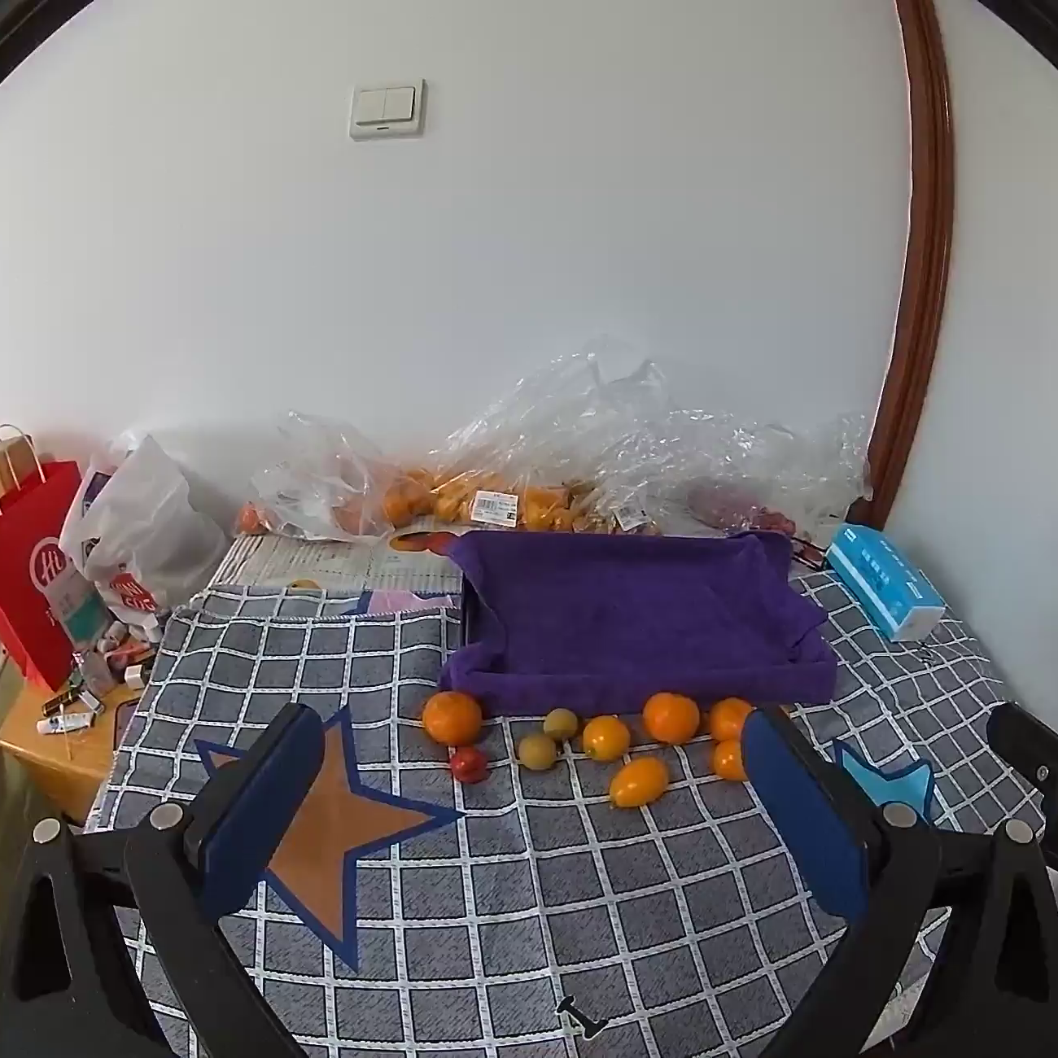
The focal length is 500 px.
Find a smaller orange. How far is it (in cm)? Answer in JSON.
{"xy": [450, 718], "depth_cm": 33.0}
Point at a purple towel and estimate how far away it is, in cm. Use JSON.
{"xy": [590, 626], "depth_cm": 45.5}
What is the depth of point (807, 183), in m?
0.47
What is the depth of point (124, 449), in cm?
54.6
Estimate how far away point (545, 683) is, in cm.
35.5
